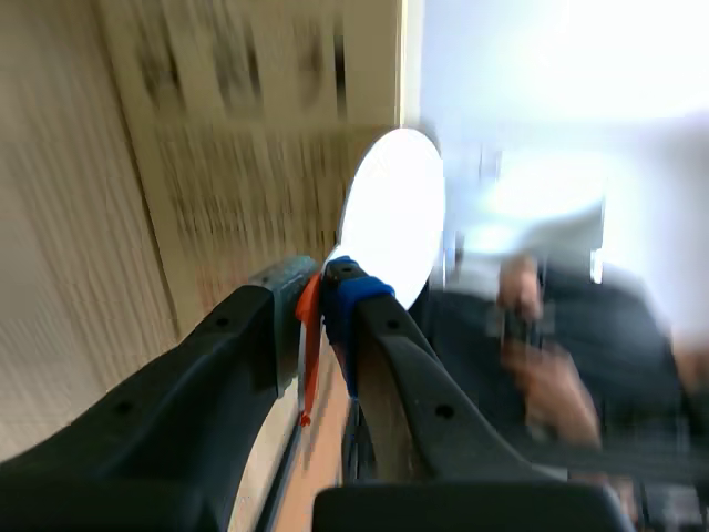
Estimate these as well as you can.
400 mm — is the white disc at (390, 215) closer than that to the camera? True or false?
true
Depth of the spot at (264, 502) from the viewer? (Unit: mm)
347 mm
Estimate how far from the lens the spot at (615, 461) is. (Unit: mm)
714 mm
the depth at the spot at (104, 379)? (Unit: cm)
16.0 cm
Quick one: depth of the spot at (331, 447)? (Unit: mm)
603 mm
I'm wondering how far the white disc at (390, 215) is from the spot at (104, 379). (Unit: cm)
12.2 cm
